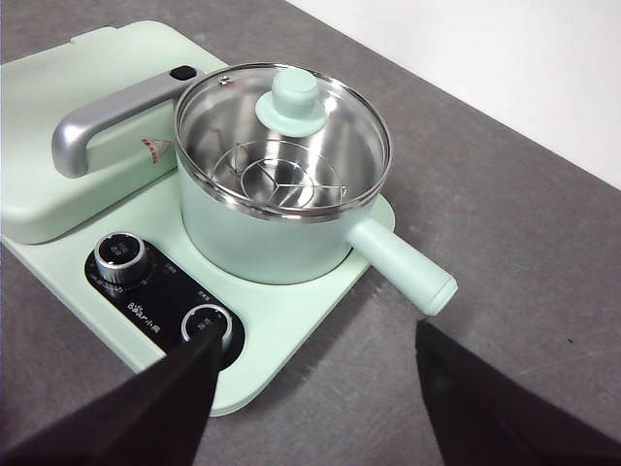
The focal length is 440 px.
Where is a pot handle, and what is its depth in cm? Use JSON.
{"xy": [425, 283], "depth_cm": 29.3}
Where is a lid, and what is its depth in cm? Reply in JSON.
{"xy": [296, 159], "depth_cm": 37.8}
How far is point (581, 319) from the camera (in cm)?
44.9
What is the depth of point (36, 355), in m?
0.327
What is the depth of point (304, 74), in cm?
29.3
